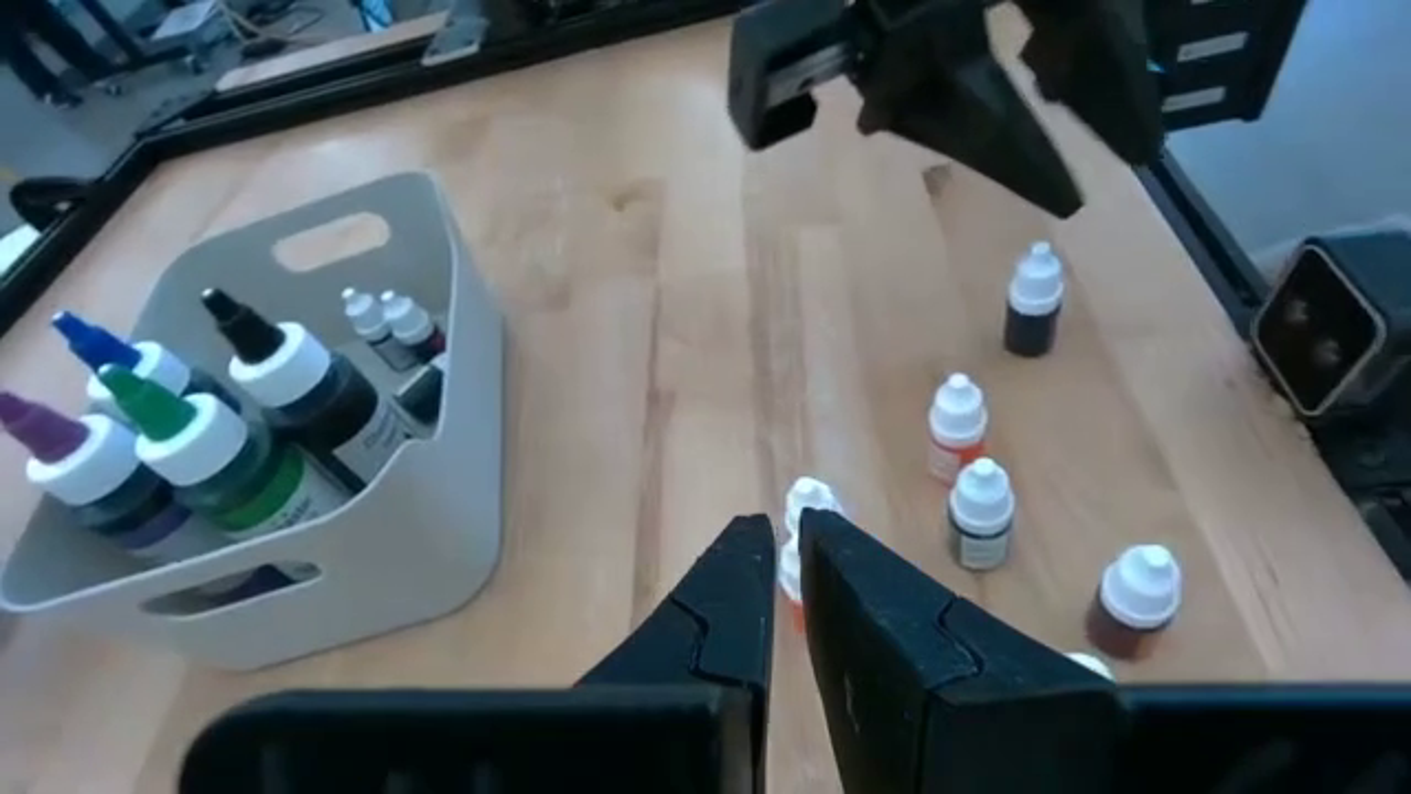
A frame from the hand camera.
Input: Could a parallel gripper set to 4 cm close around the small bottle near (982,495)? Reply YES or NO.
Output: YES.
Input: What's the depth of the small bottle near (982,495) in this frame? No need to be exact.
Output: Around 21 cm.
